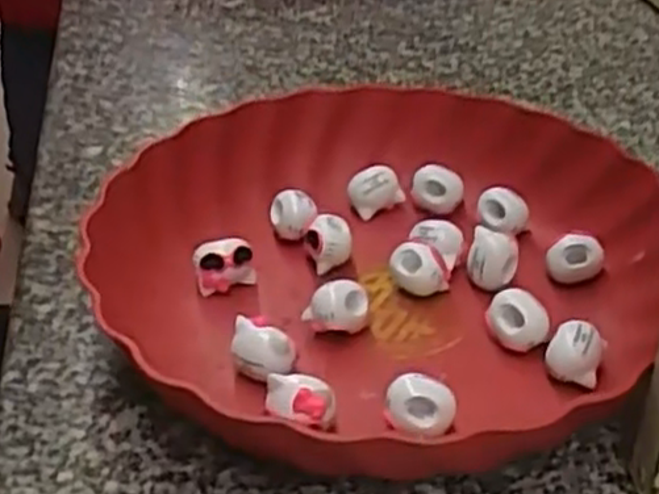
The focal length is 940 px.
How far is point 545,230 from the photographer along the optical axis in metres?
0.453

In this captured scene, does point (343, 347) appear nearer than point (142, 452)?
No

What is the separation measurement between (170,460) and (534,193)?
219 millimetres

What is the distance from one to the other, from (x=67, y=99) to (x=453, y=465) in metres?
0.399

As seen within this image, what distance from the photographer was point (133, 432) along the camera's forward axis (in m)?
0.352

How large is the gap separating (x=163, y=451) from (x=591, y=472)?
15.4cm

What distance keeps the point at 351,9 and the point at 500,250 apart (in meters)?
0.377

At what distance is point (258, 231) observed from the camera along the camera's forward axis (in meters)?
0.447

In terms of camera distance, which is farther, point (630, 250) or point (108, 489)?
point (630, 250)

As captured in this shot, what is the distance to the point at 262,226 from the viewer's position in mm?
449

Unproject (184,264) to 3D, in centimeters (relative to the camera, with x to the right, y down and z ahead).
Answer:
(-6.4, 0.8, 41.9)

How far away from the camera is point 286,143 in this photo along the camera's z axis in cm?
47.0

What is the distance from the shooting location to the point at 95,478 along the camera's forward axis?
1.103ft

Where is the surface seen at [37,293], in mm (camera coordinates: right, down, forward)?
(-129, 21, 426)

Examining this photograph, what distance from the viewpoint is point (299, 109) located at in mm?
478

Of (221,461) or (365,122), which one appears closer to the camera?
(221,461)

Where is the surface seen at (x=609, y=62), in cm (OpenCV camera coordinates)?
(19.4, -12.9, 63.7)

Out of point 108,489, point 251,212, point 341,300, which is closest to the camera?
point 108,489

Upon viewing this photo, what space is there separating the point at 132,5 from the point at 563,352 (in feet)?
1.634

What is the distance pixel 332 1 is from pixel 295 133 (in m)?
0.278

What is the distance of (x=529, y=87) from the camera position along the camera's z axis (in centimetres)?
61.2

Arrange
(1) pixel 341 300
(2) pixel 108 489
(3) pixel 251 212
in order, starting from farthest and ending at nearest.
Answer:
1. (3) pixel 251 212
2. (1) pixel 341 300
3. (2) pixel 108 489

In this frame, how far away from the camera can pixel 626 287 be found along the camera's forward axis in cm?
40.1
